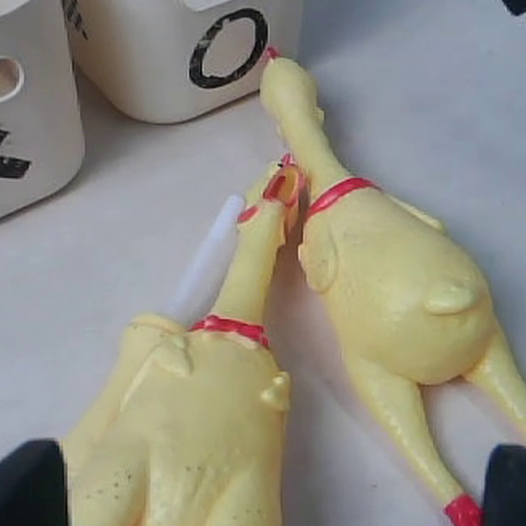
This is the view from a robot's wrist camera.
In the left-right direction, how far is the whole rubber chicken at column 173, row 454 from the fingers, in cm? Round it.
left: 4
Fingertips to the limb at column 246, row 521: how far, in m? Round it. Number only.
0.21
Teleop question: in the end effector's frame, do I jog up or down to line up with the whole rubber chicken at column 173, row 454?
down
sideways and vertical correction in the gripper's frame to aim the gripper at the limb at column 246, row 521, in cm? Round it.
left: 1 and down: 13
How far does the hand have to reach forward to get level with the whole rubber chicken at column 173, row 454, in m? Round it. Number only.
0.18
